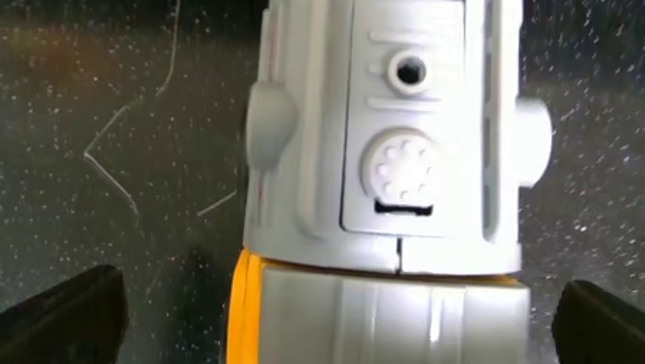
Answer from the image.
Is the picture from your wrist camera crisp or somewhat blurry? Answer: It is somewhat blurry, with soft edges on the grey object.
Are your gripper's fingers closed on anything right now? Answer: No, the dark fingertips at the lower corners are apart, with a visible gap on either side of the grey object.
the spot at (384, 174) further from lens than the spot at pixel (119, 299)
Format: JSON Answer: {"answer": false}
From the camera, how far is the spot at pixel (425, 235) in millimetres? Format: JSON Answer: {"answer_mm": 66}
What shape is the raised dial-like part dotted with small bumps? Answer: Round, like a disc
